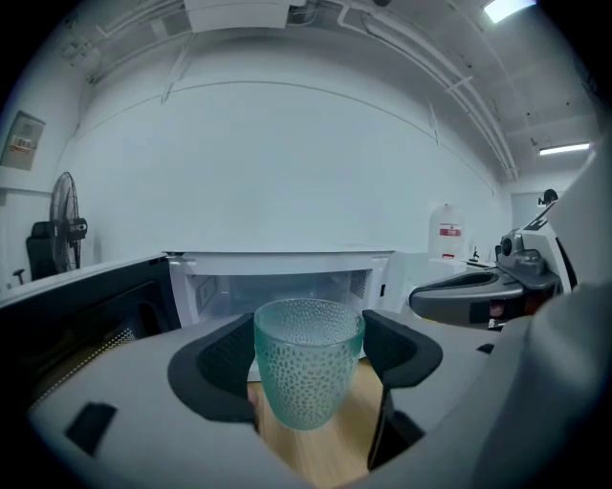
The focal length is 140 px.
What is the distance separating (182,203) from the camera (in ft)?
2.240

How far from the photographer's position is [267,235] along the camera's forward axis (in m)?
0.818

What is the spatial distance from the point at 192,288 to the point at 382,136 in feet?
4.703

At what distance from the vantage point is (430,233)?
108.7 centimetres

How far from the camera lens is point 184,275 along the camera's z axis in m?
0.148

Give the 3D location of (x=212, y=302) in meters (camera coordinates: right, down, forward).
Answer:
(-0.232, 0.144, 0.304)

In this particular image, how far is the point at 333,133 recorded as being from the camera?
0.843m

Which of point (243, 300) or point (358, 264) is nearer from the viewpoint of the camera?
point (358, 264)

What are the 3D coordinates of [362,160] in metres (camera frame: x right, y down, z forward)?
(0.391, -0.590, 0.904)

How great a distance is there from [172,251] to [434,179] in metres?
1.835

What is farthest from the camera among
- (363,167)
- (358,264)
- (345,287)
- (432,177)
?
(432,177)

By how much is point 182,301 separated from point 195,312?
0.102 ft

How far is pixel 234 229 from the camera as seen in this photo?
2.539 ft

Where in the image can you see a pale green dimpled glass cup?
(306, 360)

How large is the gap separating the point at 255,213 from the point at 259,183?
0.176 metres

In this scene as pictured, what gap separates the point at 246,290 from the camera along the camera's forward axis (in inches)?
16.90

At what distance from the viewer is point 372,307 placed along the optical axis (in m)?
0.235

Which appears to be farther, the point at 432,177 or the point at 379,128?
the point at 432,177
